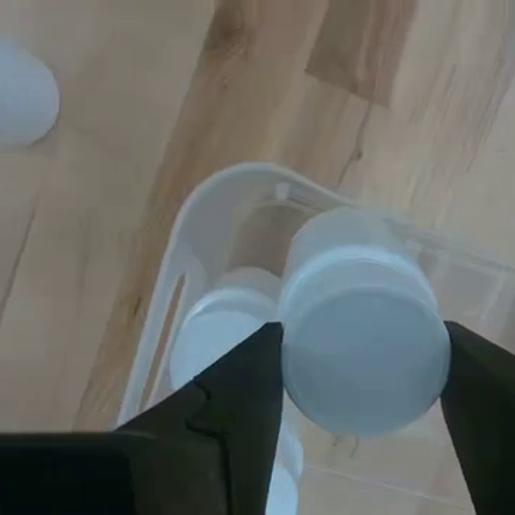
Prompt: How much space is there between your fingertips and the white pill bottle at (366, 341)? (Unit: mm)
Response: 14

